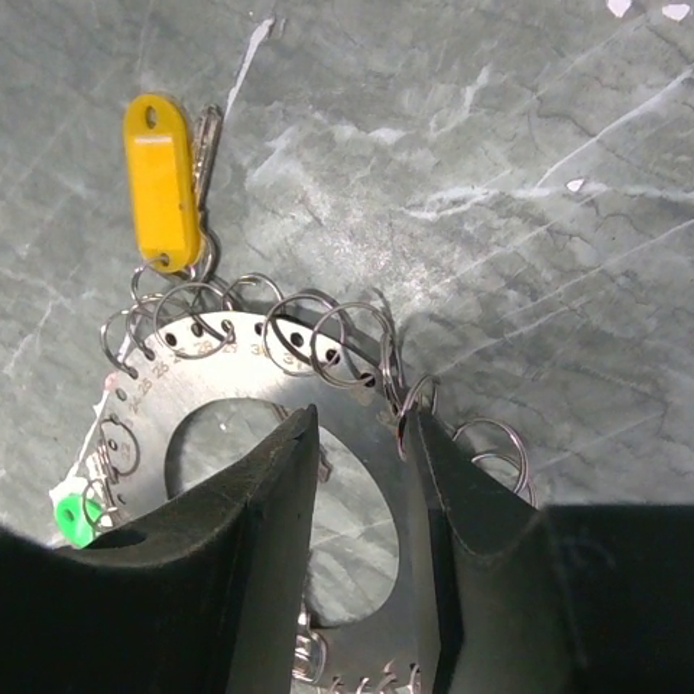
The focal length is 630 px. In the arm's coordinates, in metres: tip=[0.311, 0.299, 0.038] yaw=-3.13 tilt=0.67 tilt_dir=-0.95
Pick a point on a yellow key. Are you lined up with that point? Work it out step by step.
Yellow key: at (156, 129)
Going straight down, the gripper lands at: (403, 386)
Error right in the image ≈ -0.071 m
Error up in the image ≈ 0.066 m
Image right, in the arm's axes = (cos(yaw), sin(yaw)) = (cos(-3.13), sin(-3.13)) = (-1.000, -0.012)
Image up, in the arm's axes = (-sin(yaw), cos(yaw)) = (0.012, -1.000)
Move = error right × image right + error up × image up = -0.071 × (-1.000, -0.012) + 0.066 × (0.012, -1.000) = (0.072, -0.065) m
Goal = tip + move = (0.311, 0.299) + (0.072, -0.065) = (0.383, 0.234) m
Distance to move = √(0.072² + (-0.065)²) = 0.097 m
Lined up (within 0.02 m)? 0.097 ≥ 0.02, so no
